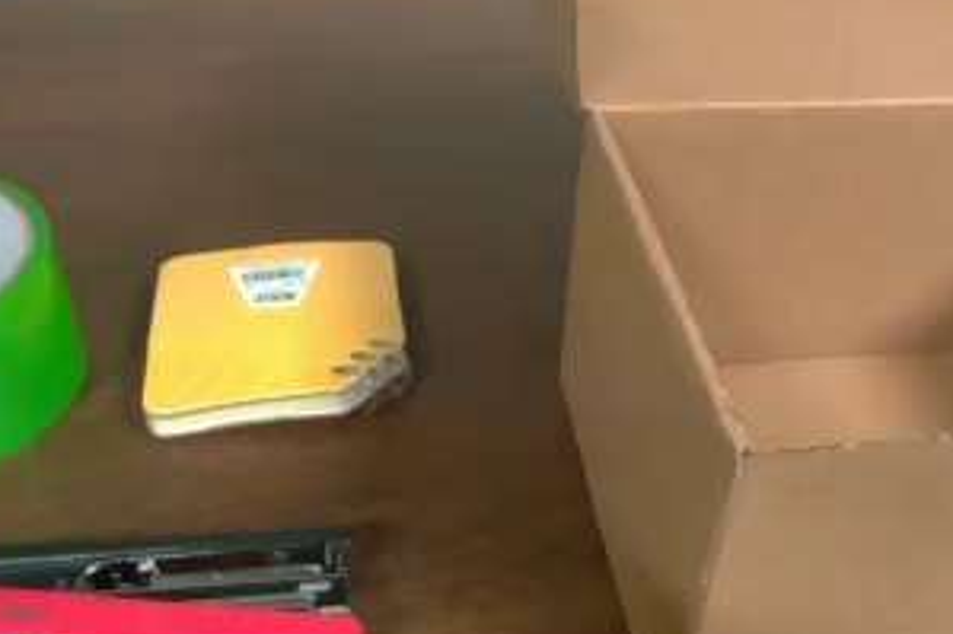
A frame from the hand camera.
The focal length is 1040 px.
Input: Edge to edge, how wide is the yellow spiral notebook?
Output: 7.7 cm
